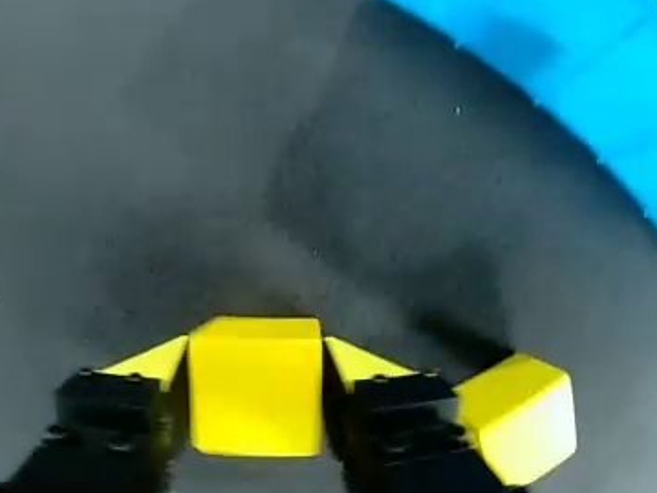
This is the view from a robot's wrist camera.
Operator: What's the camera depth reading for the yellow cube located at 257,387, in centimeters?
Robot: 8.7 centimetres
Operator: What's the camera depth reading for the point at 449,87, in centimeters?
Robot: 11.8 centimetres
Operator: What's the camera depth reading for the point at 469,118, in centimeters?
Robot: 11.9 centimetres
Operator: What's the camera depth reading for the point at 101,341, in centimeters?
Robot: 10.8 centimetres
